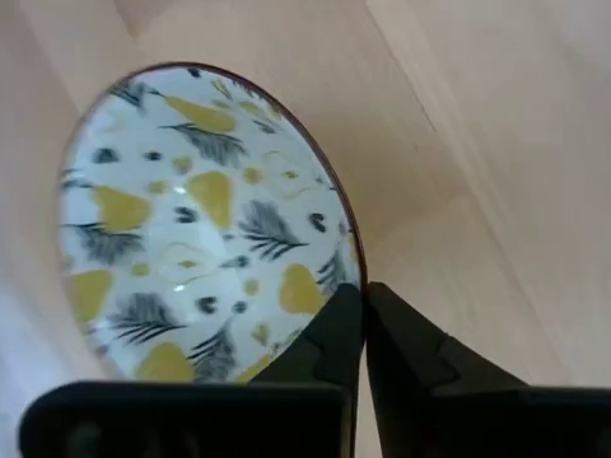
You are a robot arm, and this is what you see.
Seen from the camera, pixel (24, 22) lies further off than pixel (224, 70) by about 1.4 inches.
The range from the camera to pixel (385, 323) is 3.1 inches.
In this image, pixel (14, 391) is behind pixel (341, 424) by roughly 8.9 inches.
